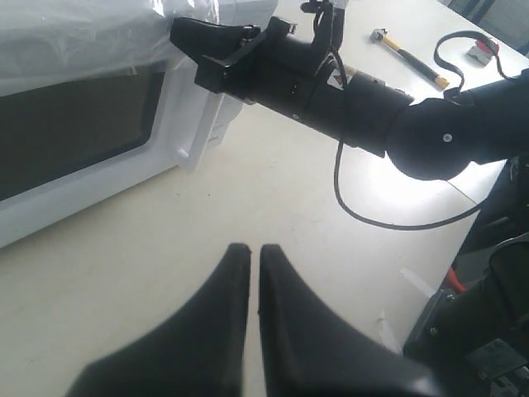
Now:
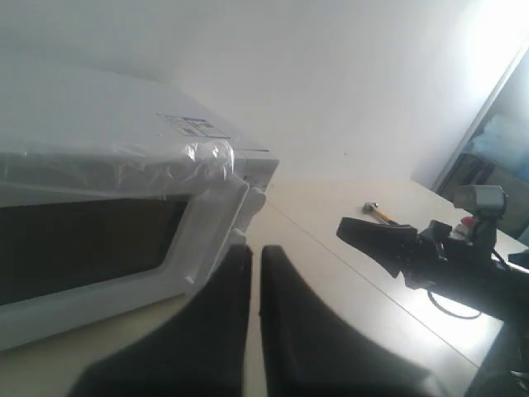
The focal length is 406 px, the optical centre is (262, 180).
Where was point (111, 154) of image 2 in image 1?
[42, 23]
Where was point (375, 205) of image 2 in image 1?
[384, 31]
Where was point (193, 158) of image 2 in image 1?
[161, 13]
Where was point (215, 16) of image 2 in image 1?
out of view
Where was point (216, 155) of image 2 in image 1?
[193, 4]
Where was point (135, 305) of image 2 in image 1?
[126, 185]
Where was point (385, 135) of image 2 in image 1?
out of view
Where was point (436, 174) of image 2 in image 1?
out of view
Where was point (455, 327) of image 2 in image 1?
hidden
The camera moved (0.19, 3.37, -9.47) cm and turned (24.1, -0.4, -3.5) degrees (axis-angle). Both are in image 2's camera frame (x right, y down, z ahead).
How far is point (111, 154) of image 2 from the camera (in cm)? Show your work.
Same point in image 1: (42, 23)
Lens distortion: small
Without the rotation = (42, 23) rotated by (-24.1, 0.4, 3.5) degrees = (65, 189)
Disparity in x = 65 − 111 = -46 px
Pixels from centre = 65 − 262 = -197 px
Depth = (focal length × move right − pixels from centre × move ahead) ÷ disparity = (406 × 0.19 − (-197) × (-9.47)) ÷ (-46) = (77.14 − 1865.59) ÷ (-46) = -1788.45 ÷ (-46) = 38.9 cm
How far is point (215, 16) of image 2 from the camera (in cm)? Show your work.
Same point in image 1: out of view, so can't triangulate
Estimated depth ≈ 76.1 cm
